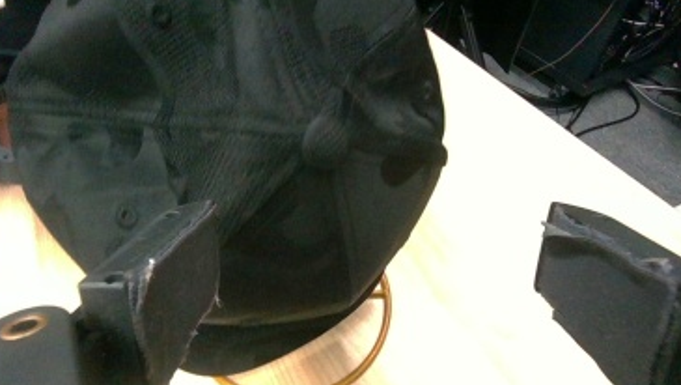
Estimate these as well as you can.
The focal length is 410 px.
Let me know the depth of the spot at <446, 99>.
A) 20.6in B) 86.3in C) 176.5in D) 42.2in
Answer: A
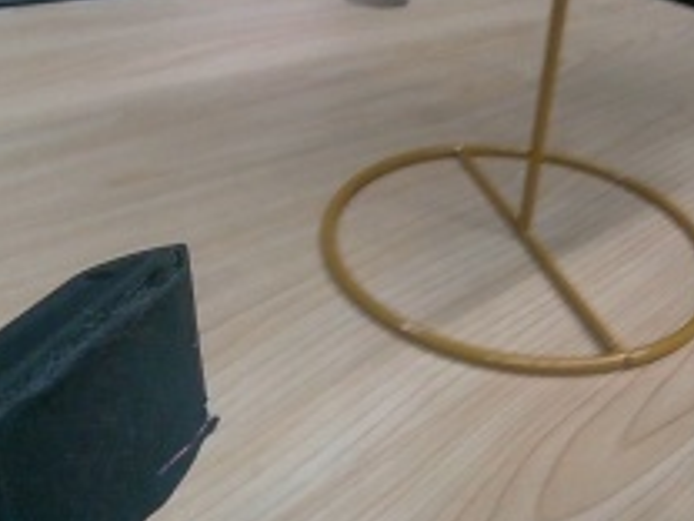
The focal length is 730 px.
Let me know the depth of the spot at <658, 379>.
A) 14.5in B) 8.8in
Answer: B
